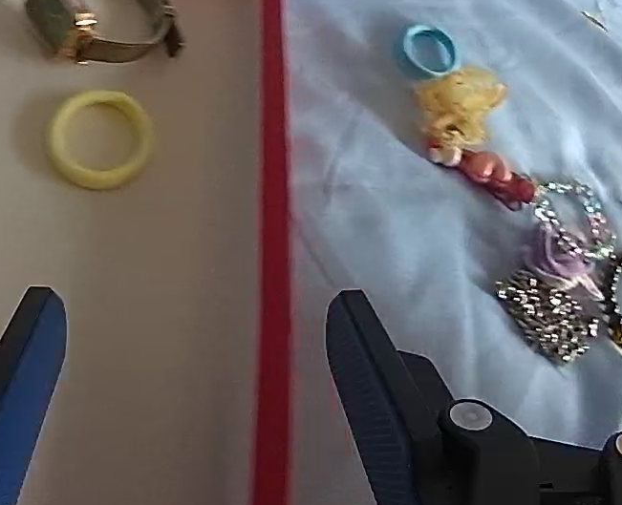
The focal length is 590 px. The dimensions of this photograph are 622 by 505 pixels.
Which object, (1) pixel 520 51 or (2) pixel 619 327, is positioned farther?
(1) pixel 520 51

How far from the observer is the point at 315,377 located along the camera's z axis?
0.186m

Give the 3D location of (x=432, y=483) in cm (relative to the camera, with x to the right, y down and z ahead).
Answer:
(1.8, 3.2, 7.7)

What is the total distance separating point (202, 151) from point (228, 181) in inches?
0.58

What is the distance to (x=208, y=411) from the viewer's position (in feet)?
0.546

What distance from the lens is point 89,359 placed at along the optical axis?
0.510ft

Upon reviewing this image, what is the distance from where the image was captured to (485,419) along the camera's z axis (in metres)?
0.084

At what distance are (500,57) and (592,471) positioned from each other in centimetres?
29.1

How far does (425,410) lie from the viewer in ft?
0.287

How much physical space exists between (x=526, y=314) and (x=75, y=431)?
18.1 centimetres

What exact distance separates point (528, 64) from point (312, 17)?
145 mm

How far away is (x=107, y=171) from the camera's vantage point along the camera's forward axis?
0.179 m

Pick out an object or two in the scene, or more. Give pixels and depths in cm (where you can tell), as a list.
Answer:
- watch (95,8)
- yellow ring (101,141)
- red box (271,136): 20.2 cm

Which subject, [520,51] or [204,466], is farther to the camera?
[520,51]

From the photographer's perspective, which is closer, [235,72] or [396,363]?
[396,363]

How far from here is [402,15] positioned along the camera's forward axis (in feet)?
0.993

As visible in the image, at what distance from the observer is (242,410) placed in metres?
0.172

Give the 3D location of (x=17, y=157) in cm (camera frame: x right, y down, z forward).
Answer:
(-9.3, -2.9, 16.9)
